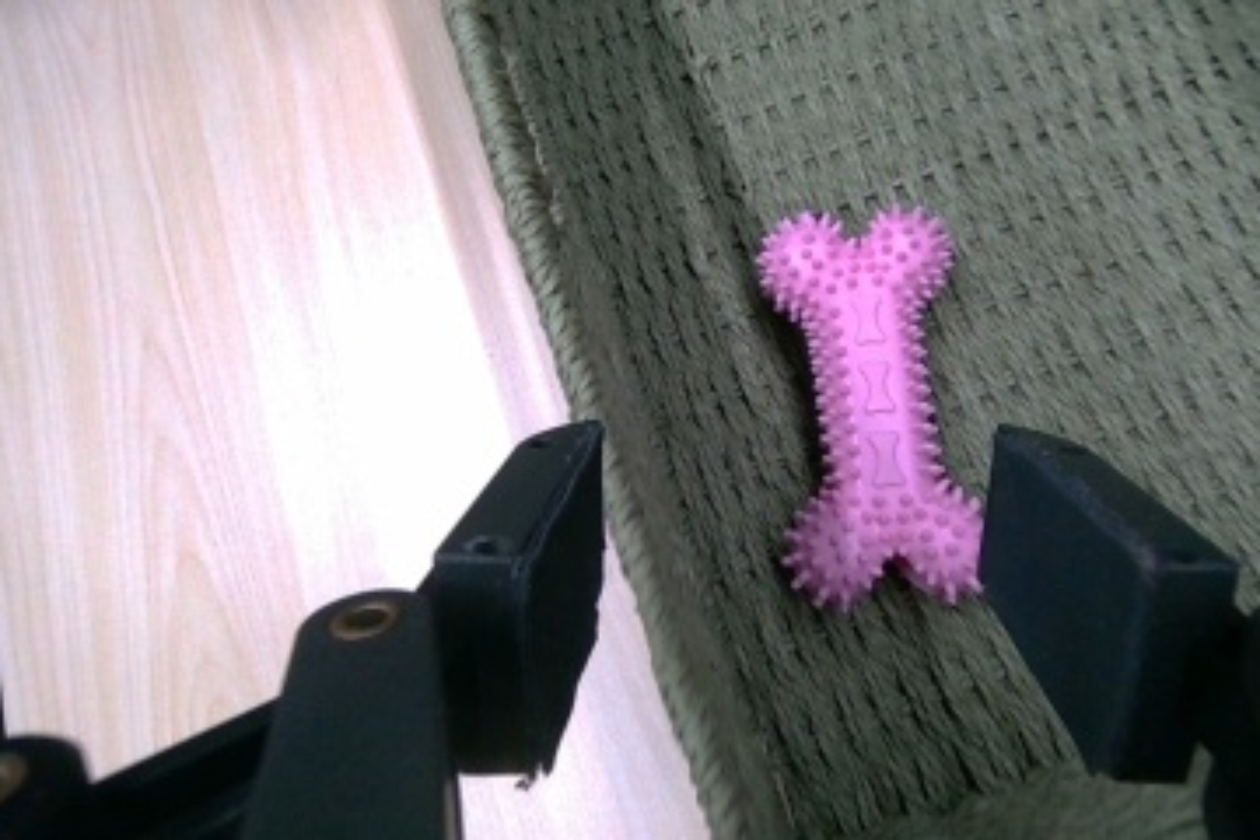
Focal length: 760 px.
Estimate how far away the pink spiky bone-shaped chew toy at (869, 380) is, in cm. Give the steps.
Physical size ≈ 9.5 cm
Opposite edges: (858, 238), (885, 563)
Apparent size = √((885 - 858)² + (563 - 238)²) = 326 px
Distance = focal length × physical size / apparent size = 760 × 9.5 / 326 = 22.1 cm
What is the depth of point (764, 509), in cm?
23.8
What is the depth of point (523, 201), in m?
0.138
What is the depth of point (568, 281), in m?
0.137
